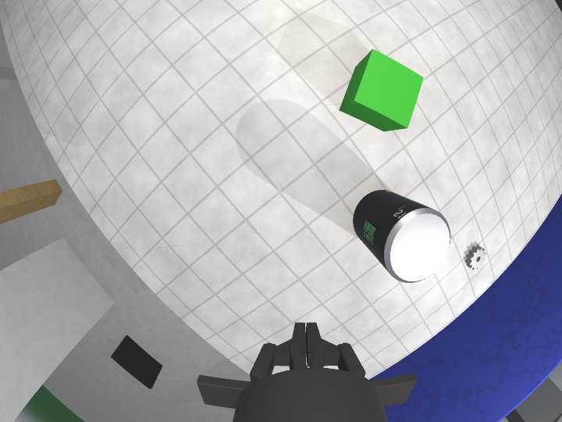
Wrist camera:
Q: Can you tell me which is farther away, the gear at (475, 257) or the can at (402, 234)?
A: It's the gear.
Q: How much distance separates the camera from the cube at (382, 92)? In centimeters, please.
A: Roughly 21.3 centimeters from the viewpoint.
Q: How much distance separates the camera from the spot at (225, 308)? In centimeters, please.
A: 33.7 centimeters or so.
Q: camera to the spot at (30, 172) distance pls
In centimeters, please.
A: It's roughly 112.9 centimeters from the lens.
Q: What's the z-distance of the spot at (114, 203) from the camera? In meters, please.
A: About 0.300 meters from the camera.
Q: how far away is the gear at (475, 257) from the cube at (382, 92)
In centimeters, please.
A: roughly 30.0 centimeters
